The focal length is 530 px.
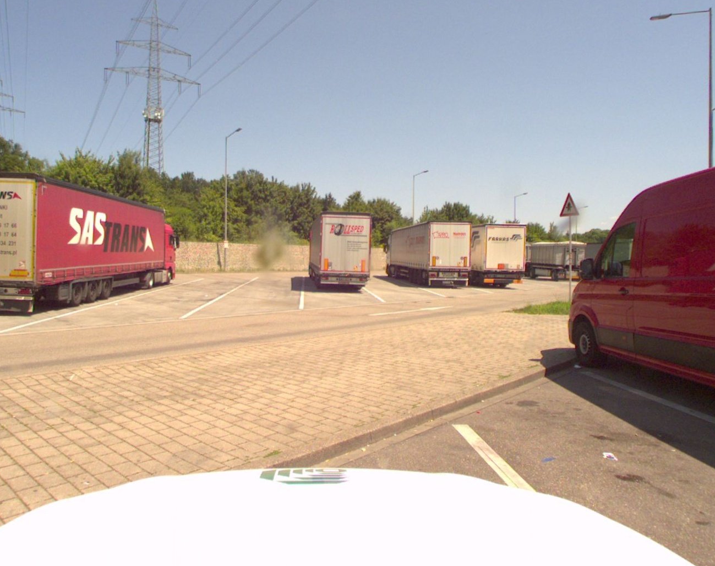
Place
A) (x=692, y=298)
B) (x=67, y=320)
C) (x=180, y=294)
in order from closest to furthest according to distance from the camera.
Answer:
(x=692, y=298), (x=67, y=320), (x=180, y=294)

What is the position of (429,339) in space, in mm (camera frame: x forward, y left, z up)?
(10204, -1257, -1024)

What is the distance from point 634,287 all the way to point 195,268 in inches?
1654

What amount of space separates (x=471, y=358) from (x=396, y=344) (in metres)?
1.60

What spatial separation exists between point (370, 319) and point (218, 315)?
4956 millimetres

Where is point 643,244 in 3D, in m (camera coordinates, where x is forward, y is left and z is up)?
(7.07, -3.46, 0.47)

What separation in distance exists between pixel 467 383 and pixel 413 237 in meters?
31.0

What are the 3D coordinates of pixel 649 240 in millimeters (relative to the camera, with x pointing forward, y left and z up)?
(6948, -3470, 521)

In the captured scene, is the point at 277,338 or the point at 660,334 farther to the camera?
the point at 277,338

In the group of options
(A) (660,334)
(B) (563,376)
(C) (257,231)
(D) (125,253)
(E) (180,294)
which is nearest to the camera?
(A) (660,334)

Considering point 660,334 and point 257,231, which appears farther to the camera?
point 257,231

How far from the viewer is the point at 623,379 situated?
25.0 feet

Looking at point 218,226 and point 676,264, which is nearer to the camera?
point 676,264

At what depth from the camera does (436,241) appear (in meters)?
32.7

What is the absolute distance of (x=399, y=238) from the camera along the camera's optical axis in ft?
139

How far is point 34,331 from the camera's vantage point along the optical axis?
12074mm

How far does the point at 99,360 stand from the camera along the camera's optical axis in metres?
8.05

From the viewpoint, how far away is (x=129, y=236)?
21.8 metres

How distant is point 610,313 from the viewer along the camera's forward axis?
7759 millimetres

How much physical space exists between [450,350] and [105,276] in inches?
601

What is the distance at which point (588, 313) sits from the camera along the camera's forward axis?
8399 mm

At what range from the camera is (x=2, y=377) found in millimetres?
6082

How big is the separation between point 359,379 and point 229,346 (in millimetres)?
2924
